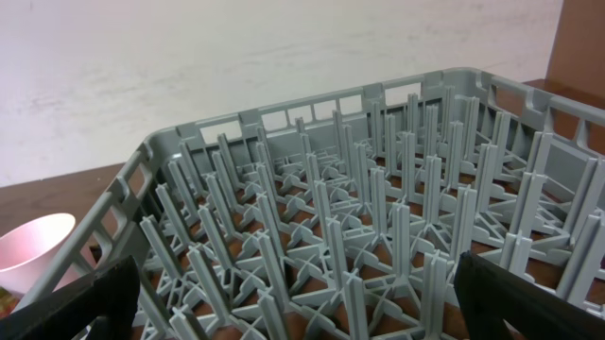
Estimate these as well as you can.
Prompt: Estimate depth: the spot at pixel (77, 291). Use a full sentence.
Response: Measured from the camera, the spot at pixel (77, 291) is 6.9cm away.

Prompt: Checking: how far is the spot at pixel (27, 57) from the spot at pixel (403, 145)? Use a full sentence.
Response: A straight line from the spot at pixel (27, 57) to the spot at pixel (403, 145) would be 63.3cm long.

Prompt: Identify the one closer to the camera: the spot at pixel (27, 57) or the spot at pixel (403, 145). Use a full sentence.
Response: Weighing the spot at pixel (27, 57) against the spot at pixel (403, 145) for camera distance, the nearer is the spot at pixel (403, 145).

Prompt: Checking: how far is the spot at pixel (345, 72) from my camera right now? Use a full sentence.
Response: The camera sees the spot at pixel (345, 72) at a depth of 58.7cm.

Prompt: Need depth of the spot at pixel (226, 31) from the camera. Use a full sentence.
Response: Seen from the camera, the spot at pixel (226, 31) lies at a depth of 53.3cm.

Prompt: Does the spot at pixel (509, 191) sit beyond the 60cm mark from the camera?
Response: nope

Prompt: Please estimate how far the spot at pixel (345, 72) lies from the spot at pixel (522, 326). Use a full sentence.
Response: As the crow flies, the spot at pixel (345, 72) to the spot at pixel (522, 326) is 56.8cm.

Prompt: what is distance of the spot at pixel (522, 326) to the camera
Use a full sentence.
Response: Relative to the camera, the spot at pixel (522, 326) sits at a depth of 6.3cm.

